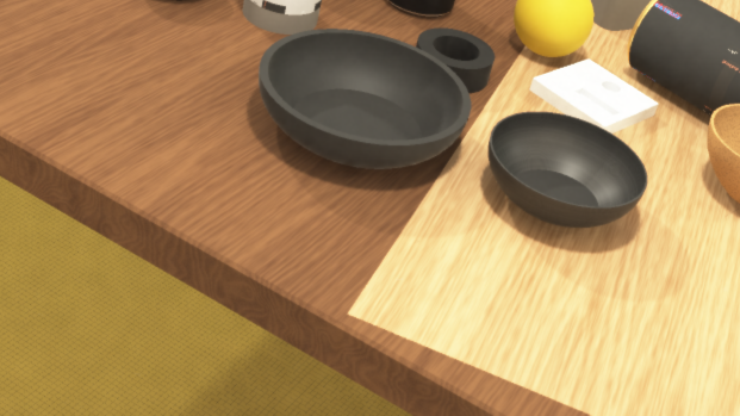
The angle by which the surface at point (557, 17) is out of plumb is 26 degrees.
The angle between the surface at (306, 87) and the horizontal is 35 degrees.
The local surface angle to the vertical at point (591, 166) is 46 degrees.
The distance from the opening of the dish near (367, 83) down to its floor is 2.9 centimeters.
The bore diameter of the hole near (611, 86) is 1.4 centimeters.
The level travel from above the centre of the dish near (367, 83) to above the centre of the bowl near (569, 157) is 12.5 centimeters.
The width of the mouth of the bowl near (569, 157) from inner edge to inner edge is 9.1 centimeters.
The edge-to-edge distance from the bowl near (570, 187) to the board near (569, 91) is 4.5 centimeters.
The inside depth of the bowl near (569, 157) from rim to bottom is 2.9 centimeters.
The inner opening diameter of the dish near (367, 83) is 11.5 centimeters.
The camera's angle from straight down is 54 degrees.
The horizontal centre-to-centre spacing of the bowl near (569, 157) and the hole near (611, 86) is 14.3 centimeters.
